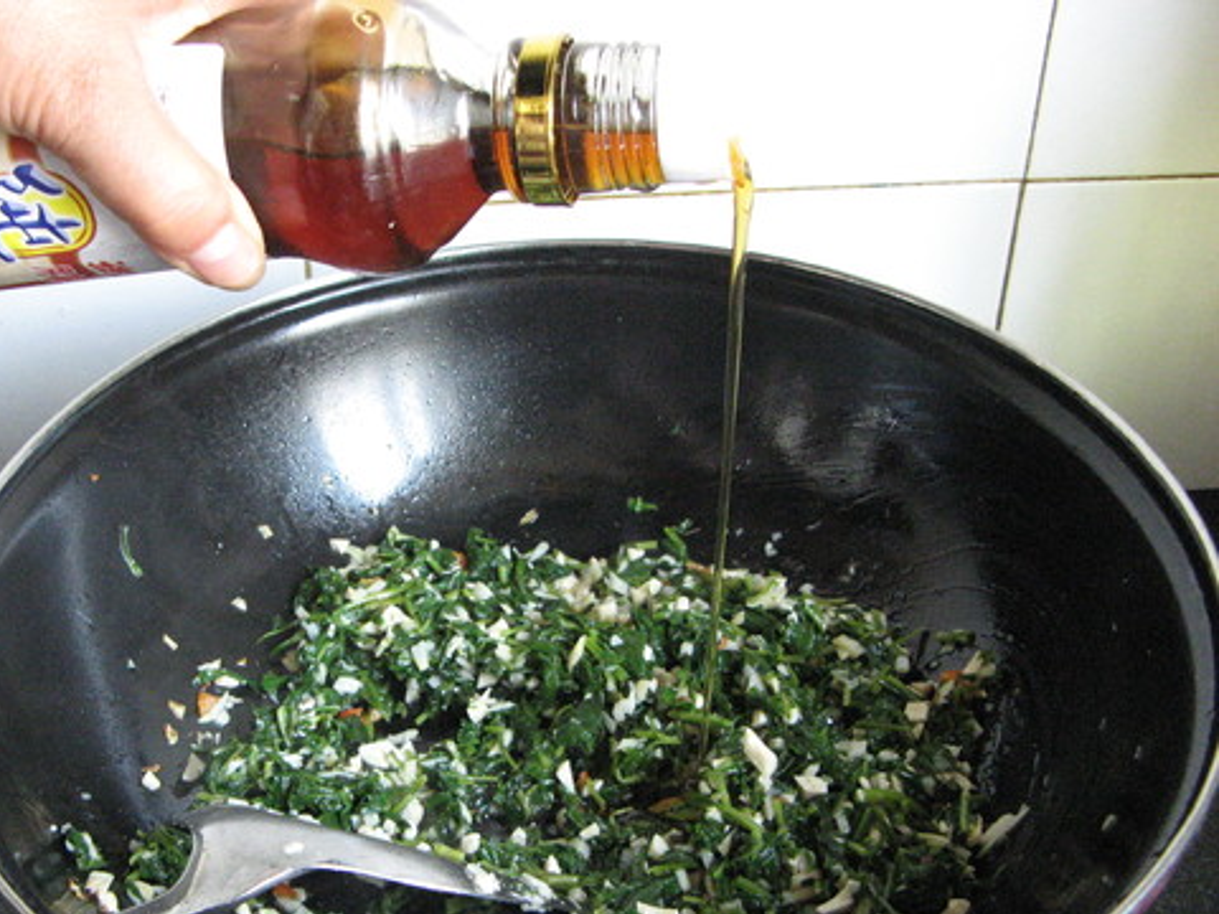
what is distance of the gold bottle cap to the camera 44.4 cm
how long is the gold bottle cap 3.3 cm
